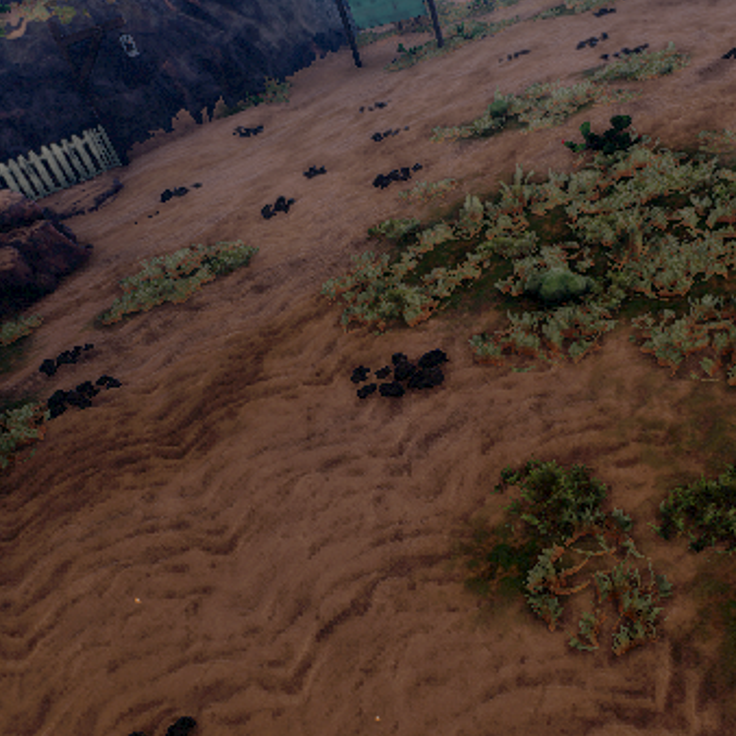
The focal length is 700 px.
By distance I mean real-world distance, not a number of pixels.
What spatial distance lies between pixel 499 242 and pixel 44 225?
803 cm

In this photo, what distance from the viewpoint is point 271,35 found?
24151mm

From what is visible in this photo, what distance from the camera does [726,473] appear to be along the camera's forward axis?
3.80m

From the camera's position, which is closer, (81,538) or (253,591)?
(253,591)

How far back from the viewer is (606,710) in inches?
117

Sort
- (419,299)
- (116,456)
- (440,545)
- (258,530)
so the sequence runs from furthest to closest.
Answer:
(419,299) → (116,456) → (258,530) → (440,545)

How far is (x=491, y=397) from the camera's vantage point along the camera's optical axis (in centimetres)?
543

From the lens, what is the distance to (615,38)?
14.6 meters

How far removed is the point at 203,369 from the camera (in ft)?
24.3

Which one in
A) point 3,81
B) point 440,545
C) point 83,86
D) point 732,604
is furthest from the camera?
point 3,81

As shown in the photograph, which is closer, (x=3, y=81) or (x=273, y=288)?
(x=273, y=288)

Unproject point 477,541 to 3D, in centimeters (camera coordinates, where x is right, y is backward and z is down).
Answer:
(69, -416, 108)

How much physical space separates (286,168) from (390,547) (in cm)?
1042

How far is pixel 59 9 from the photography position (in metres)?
20.6

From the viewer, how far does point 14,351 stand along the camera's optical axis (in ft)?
31.4

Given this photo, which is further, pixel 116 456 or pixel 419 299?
pixel 419 299

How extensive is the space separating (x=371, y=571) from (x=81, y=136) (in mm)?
18175

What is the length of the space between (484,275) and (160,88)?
52.7 feet

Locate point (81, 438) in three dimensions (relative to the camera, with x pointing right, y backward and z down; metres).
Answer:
(-2.65, -6.82, 0.71)

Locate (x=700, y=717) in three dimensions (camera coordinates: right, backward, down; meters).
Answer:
(1.47, -2.79, 1.55)

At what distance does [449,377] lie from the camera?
588 centimetres

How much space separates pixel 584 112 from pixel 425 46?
11069 mm

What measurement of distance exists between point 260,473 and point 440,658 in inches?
95.8
